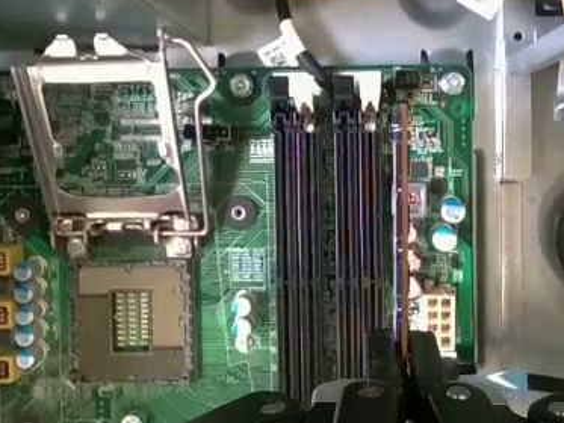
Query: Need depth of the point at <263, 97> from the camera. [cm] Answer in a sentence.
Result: The camera is separated from the point at <263, 97> by 20.3 cm.
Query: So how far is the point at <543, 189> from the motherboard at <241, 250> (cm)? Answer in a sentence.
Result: Taking depth into account, the point at <543, 189> and the motherboard at <241, 250> are 11.1 cm apart.
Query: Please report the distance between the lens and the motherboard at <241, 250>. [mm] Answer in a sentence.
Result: The motherboard at <241, 250> sits 210 mm from the camera.
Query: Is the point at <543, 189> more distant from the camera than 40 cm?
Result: no
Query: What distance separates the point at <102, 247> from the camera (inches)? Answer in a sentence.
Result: From the lens, the point at <102, 247> is about 8.4 in away.
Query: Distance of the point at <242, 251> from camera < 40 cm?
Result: yes
